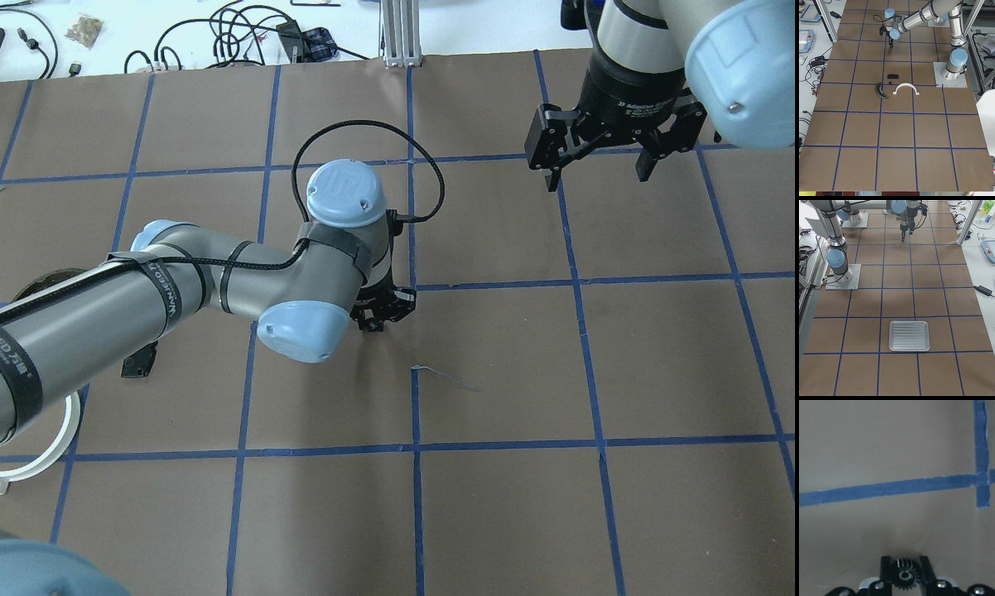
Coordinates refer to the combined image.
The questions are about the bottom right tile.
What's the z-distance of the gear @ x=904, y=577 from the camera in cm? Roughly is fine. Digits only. 14
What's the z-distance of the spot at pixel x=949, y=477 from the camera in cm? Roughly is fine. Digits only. 14
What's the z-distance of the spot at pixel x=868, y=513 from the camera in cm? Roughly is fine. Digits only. 15
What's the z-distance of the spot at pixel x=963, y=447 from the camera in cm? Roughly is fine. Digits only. 14
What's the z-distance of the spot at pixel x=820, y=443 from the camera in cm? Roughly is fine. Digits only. 14
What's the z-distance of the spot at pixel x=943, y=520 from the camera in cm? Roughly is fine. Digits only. 15
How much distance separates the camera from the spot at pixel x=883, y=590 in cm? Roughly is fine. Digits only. 11
